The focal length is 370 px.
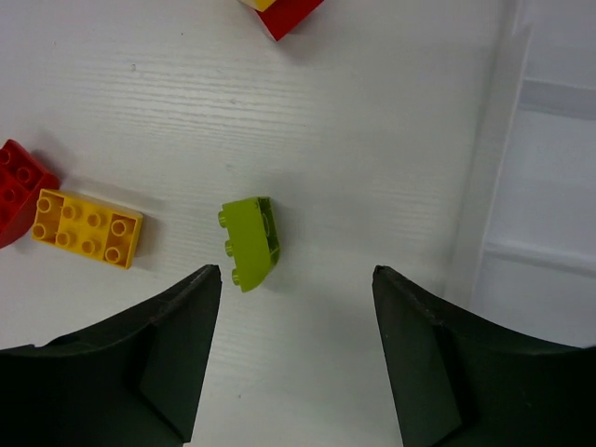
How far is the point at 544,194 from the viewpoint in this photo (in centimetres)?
19.4

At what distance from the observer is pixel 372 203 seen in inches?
8.21

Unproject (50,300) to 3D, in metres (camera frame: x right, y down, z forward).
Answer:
(-0.160, 0.051, 0.237)

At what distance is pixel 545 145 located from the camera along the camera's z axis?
7.58 inches

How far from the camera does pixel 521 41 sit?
190mm

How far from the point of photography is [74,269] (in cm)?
23.4

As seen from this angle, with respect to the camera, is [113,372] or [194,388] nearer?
[113,372]

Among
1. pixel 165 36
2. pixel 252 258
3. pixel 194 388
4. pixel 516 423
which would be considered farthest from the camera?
pixel 165 36

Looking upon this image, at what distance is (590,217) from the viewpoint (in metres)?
0.19

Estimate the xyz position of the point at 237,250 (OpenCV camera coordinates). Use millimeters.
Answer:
(-29, 15, 187)

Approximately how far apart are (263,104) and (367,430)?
203mm

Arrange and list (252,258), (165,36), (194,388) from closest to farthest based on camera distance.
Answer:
(194,388)
(252,258)
(165,36)

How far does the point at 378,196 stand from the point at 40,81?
8.63 inches

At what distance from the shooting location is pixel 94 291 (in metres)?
0.23

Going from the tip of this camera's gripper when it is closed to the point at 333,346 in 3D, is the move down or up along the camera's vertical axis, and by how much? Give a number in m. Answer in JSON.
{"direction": "down", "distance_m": 0.053}

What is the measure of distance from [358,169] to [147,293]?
150 millimetres

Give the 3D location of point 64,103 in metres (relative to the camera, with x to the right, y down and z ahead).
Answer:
(-0.143, -0.073, 0.225)

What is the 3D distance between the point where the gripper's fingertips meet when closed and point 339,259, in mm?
69

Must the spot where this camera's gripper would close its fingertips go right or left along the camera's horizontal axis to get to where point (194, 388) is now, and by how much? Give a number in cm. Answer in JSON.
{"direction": "left", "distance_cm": 3.2}

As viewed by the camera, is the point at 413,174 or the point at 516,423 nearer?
the point at 516,423

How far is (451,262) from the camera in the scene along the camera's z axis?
0.20 metres

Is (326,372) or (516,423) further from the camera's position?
(326,372)

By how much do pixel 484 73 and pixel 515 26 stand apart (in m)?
0.03

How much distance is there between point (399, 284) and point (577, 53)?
17.0 centimetres

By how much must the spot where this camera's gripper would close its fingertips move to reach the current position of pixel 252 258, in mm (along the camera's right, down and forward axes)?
(-21, -2, 38)

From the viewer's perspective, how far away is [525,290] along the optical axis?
0.20 m

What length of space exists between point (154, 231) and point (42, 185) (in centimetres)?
6.9
